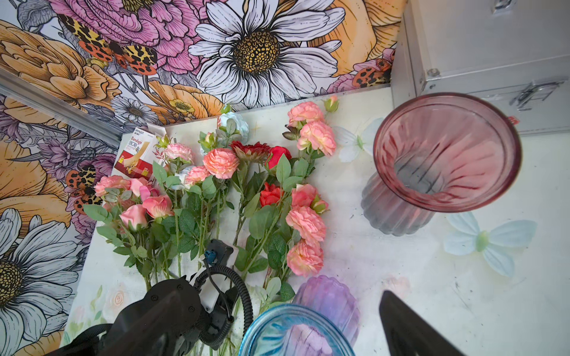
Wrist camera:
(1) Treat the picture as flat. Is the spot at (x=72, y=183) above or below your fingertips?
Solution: In the picture, the spot at (x=72, y=183) is above the fingertips.
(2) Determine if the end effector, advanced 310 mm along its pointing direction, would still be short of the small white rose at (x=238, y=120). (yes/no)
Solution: Yes.
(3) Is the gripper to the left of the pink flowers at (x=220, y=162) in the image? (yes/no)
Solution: No.
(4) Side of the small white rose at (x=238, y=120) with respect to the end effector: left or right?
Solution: For the small white rose at (x=238, y=120), it's left.
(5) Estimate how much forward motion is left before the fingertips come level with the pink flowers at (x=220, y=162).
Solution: 32.4 cm from the fingertips.
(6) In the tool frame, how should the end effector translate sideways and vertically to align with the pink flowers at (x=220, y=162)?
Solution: Move 12.6 cm to the left and 5.5 cm down.
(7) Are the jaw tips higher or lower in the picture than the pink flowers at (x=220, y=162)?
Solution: In the picture, the jaw tips appear lower than the pink flowers at (x=220, y=162).
